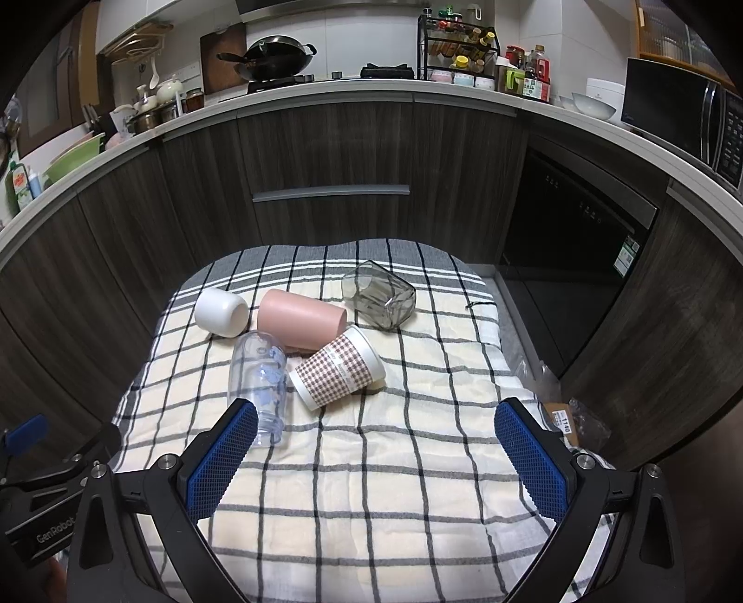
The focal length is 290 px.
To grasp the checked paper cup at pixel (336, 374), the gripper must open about 2.3 in.
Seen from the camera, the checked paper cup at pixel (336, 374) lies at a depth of 11.6 in.
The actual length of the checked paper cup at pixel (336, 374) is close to 3.7 in.
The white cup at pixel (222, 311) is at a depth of 14.1 in.
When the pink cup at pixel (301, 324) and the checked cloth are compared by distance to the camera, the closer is the checked cloth.
